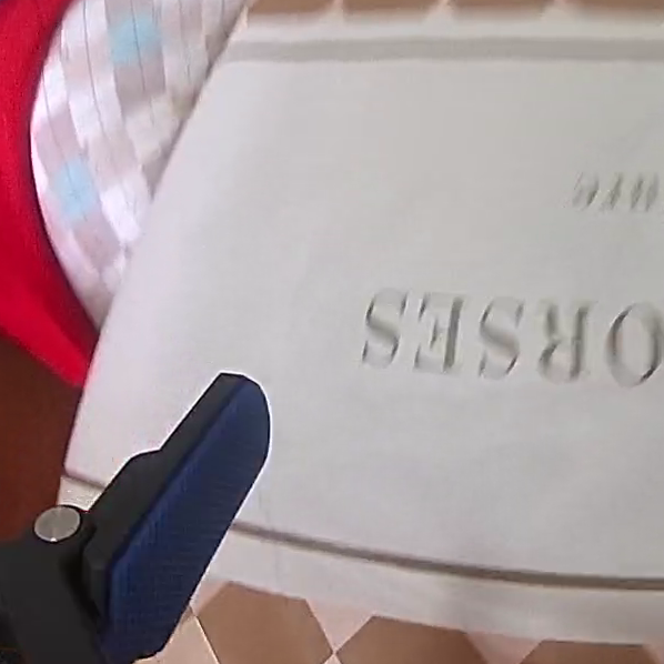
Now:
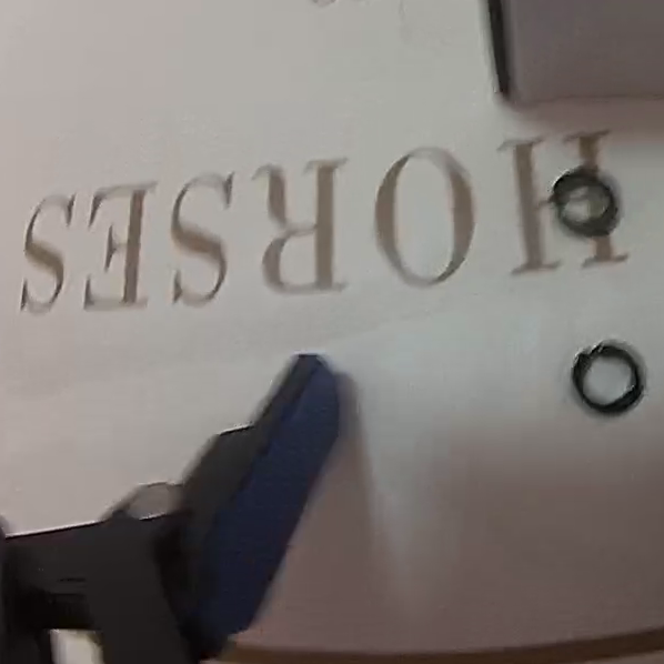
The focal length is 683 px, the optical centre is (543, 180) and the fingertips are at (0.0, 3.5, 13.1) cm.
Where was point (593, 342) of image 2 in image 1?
out of view
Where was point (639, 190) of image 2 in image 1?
out of view
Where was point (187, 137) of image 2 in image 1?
[482, 267]
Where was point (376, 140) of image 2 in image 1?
[611, 297]
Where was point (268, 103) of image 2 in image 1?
[539, 259]
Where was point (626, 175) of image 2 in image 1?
out of view
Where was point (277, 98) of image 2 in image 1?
[550, 260]
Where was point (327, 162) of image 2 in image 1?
[583, 305]
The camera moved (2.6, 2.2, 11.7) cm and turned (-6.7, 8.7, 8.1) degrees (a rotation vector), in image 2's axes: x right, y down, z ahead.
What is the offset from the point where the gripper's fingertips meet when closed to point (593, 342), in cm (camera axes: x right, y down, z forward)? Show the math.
Same point in image 1: out of view, so can't triangulate
Estimated depth: about 12.6 cm
Right of the camera = (x - centre x) * depth / focal length = (593 - 543) * 12.6 / 683 = 0.9 cm
Down from the camera = (y - centre y) * depth / focal length = (342 - 180) * 12.6 / 683 = 3.0 cm
From the fingertips = (right, down, depth) - fingertips = (0.9, 3.0, 12.6) - (0.0, 3.5, 13.1) = (0.9, -0.5, -0.5) cm
If I closed now, would that point be between the fingertips? yes
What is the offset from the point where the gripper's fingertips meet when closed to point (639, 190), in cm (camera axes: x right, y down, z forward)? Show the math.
Same point in image 1: out of view, so can't triangulate
Estimated depth: about 13.7 cm
Right of the camera = (x - centre x) * depth / focal length = (639 - 543) * 13.7 / 683 = 1.9 cm
Down from the camera = (y - centre y) * depth / focal length = (190 - 180) * 13.7 / 683 = 0.2 cm
From the fingertips = (right, down, depth) - fingertips = (1.9, 0.2, 13.7) - (0.0, 3.5, 13.1) = (1.9, -3.3, 0.6) cm
If I closed now, would that point be between the fingertips? no
